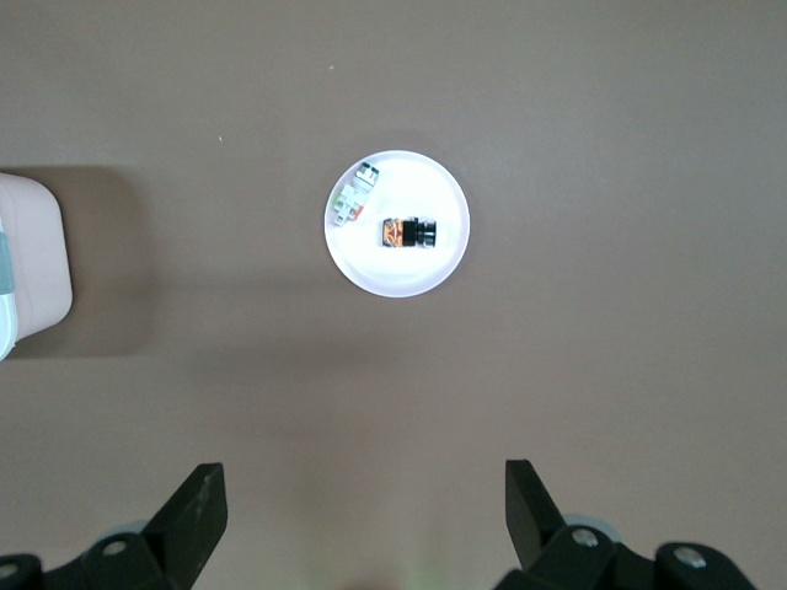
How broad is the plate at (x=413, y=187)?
18.3 cm
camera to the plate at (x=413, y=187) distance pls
60.7 cm
